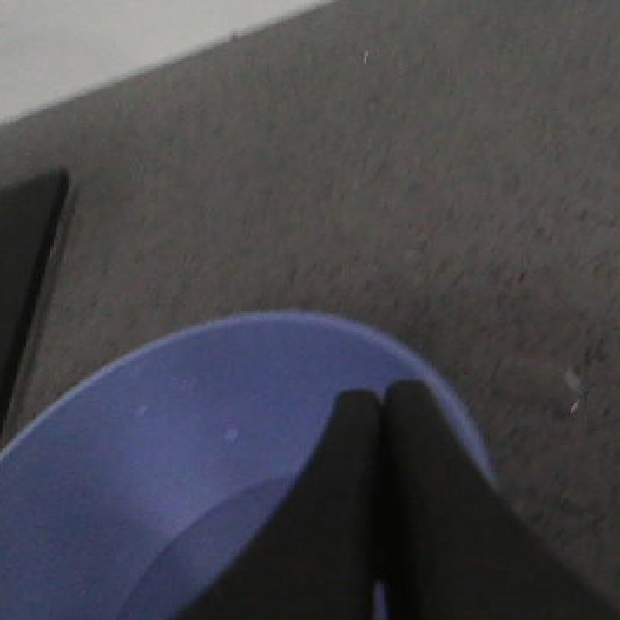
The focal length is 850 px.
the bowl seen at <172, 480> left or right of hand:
Left.
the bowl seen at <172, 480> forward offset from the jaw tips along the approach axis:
12 centimeters.
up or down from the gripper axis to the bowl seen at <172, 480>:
Down.
